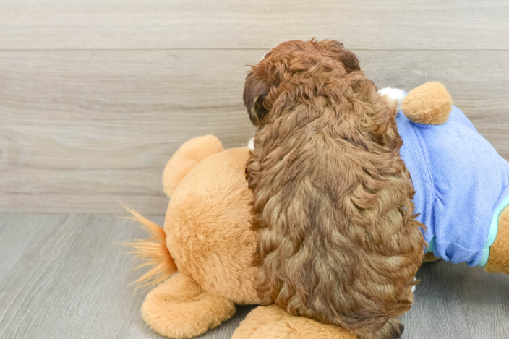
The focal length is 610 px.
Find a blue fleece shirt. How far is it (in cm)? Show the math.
Location: (457, 186)
Endpoints: (438, 125), (481, 265)
Size in pixels = √((481 − 438)² + (265 − 125)²) = 146 px
True size ≈ 14.3 cm
Depth = focal length × true size ÷ size in pixels = 610 × 14.3 ÷ 146 = 59.7 cm
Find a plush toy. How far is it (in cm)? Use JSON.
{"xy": [452, 234], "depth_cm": 59.4}
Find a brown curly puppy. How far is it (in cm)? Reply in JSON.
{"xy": [330, 191], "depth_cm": 50.1}
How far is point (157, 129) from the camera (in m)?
0.779
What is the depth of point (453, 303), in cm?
67.6
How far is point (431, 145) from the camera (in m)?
0.595
